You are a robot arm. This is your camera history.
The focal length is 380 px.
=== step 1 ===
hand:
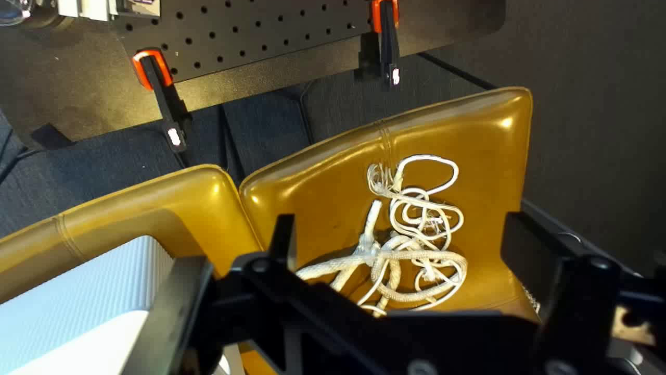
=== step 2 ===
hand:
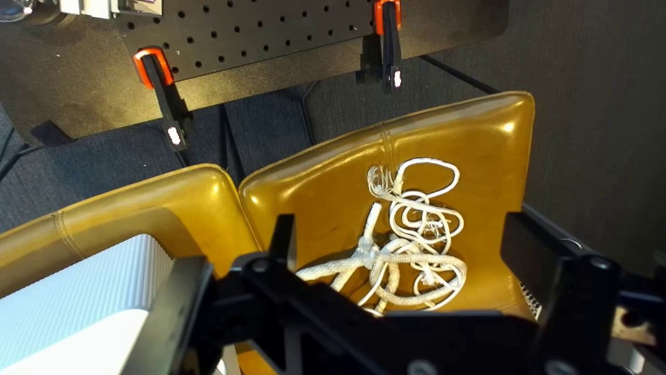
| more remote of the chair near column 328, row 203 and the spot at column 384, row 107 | The spot at column 384, row 107. |
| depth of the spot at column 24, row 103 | 390 millimeters. |
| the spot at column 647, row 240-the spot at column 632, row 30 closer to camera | The spot at column 632, row 30. |
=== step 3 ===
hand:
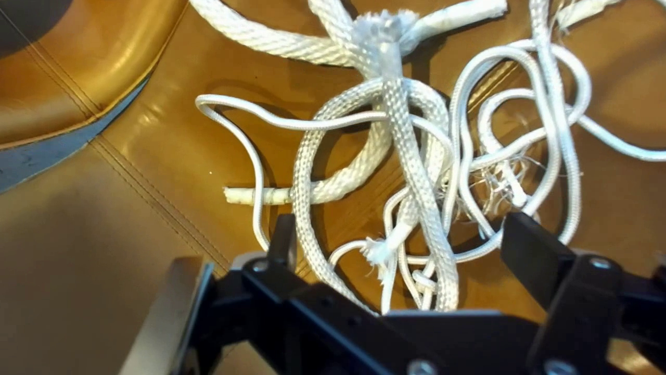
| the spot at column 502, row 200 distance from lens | 269 millimeters. |
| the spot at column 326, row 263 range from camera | 318 millimeters. |
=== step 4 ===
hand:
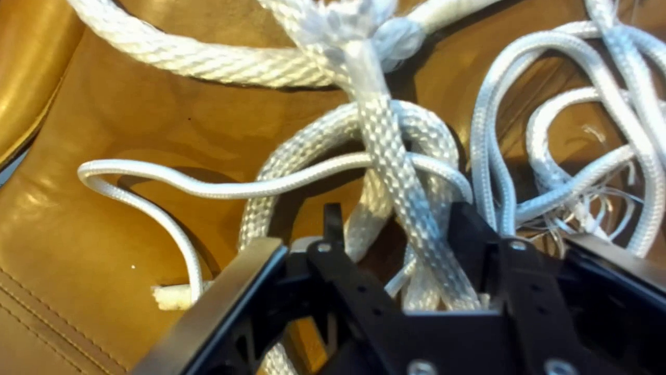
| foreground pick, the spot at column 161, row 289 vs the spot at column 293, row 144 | The spot at column 293, row 144. |
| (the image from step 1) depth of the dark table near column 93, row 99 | 404 millimeters. |
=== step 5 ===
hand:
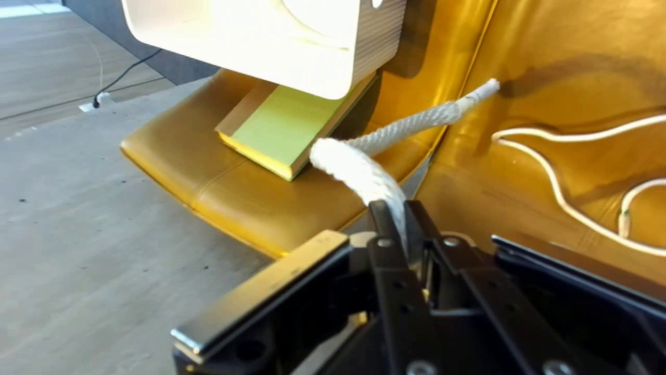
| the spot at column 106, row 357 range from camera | 481 millimeters. |
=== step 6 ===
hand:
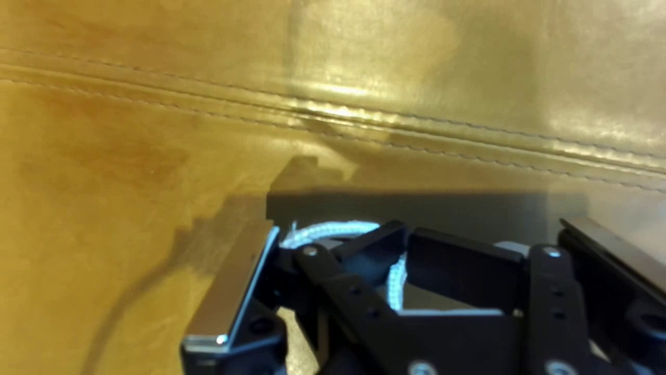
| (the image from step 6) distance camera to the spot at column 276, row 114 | 153 millimeters. |
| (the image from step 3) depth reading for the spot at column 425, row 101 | 264 millimeters. |
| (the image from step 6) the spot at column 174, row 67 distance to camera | 151 millimeters. |
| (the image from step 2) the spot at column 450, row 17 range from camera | 481 millimeters. |
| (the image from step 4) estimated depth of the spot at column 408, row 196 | 159 millimeters. |
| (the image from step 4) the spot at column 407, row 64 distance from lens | 187 millimeters. |
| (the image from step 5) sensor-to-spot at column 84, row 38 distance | 2032 millimeters. |
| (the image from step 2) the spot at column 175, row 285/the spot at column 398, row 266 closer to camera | The spot at column 175, row 285. |
